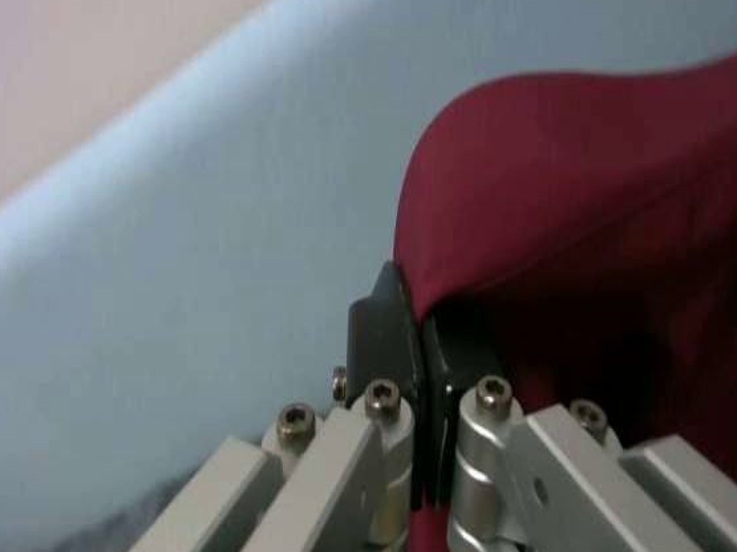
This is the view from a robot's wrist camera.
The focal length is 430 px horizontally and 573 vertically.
The distance from the camera to the point at (56, 531) is 0.729 metres.
Looking through the camera, the point at (259, 60) is about 0.482 metres away.
The z-distance from the camera to the point at (491, 4) is 0.442 metres.
